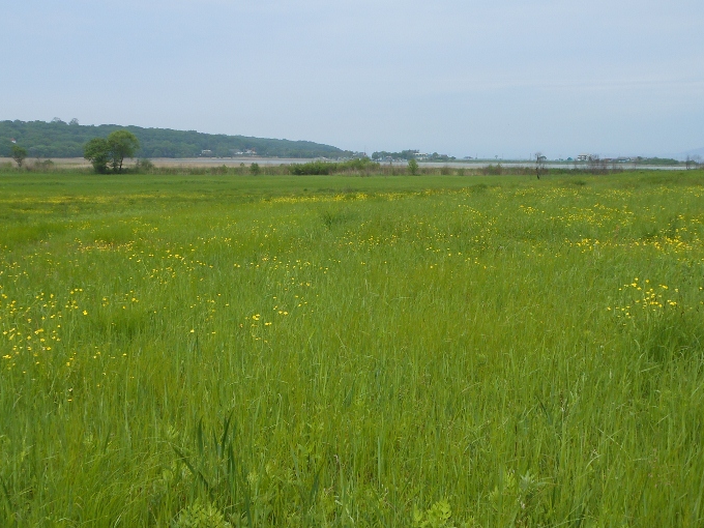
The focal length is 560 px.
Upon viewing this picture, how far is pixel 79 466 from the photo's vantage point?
113 inches

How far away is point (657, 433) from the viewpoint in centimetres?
302

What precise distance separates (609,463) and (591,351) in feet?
5.16

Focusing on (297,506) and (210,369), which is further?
(210,369)

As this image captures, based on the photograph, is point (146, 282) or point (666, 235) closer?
point (146, 282)

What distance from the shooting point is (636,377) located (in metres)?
3.70

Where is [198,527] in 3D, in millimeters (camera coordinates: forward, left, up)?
(2416, 648, -1118)

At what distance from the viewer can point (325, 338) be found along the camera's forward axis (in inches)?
190

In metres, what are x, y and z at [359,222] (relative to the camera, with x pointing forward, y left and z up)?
(14.32, -0.22, 1.07)

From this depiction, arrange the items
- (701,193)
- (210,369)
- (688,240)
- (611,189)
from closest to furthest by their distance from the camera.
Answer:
(210,369), (688,240), (701,193), (611,189)

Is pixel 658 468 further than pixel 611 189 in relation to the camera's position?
No

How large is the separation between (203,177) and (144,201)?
4301 centimetres

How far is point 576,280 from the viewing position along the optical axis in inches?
266

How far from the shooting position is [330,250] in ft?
32.7

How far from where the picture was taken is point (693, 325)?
4.31m

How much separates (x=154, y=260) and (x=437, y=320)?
6034 mm

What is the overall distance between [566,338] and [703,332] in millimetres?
1040

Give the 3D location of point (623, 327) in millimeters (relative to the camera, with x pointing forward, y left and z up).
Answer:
(4736, -2385, -559)

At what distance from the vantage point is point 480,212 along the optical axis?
15448mm

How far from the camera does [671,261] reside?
24.7 ft

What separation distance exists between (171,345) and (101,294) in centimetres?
255

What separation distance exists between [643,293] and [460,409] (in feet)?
11.8

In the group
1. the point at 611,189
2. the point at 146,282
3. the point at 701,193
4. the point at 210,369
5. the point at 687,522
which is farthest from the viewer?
the point at 611,189
